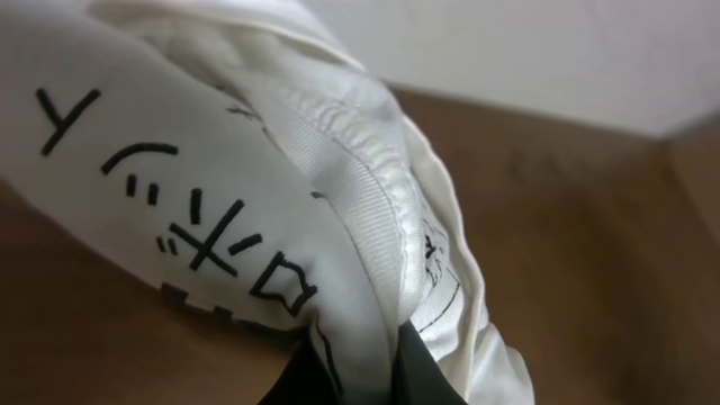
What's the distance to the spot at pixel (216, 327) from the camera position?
About 19.5 centimetres
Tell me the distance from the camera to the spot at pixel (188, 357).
About 18.3 centimetres
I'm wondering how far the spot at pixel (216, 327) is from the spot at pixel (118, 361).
About 4.5 centimetres
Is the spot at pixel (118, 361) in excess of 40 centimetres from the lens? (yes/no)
No
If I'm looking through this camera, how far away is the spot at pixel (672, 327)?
About 46.1 centimetres
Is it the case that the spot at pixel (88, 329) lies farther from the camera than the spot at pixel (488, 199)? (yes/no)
No
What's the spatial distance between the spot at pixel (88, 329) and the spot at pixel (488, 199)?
About 32.8 centimetres
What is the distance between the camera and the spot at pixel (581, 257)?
About 41.5 centimetres
